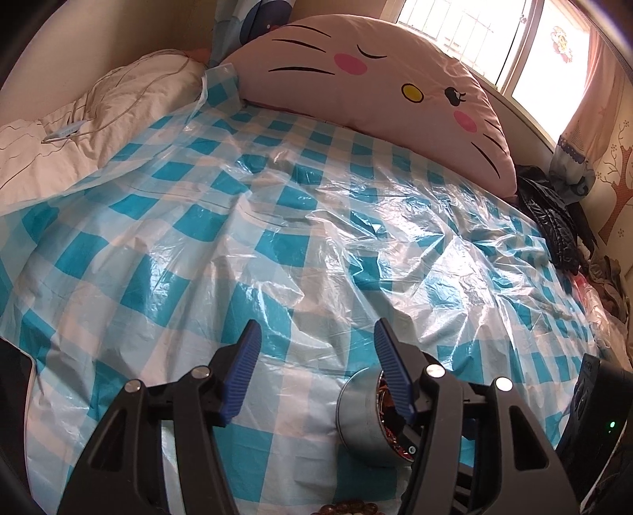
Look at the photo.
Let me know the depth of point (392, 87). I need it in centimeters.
Around 53.5 centimetres

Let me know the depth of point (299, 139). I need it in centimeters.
Around 54.2 centimetres

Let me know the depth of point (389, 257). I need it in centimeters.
Around 31.5 centimetres

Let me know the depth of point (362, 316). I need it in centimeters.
Around 23.9 centimetres

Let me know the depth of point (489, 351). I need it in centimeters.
Around 21.7 centimetres

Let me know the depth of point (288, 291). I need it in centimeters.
Around 22.8 centimetres

